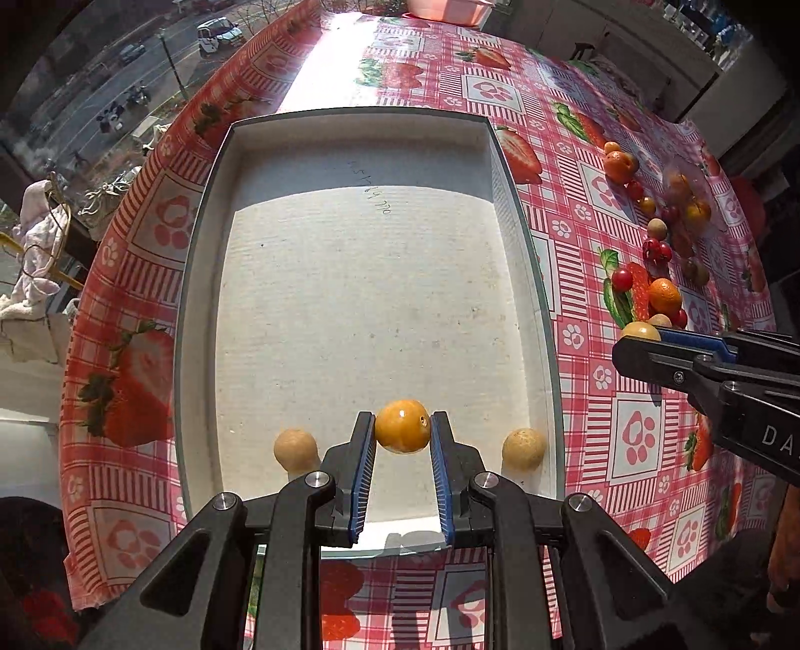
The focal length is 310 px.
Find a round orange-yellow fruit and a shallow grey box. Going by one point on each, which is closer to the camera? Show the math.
Round orange-yellow fruit: at (402, 425), depth: about 10.9 cm
Shallow grey box: at (360, 111), depth: about 18.7 cm
Comparison: 10.9 < 18.7
Answer: round orange-yellow fruit
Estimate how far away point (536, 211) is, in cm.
22.3
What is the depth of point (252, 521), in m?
0.06
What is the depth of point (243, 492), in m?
0.15
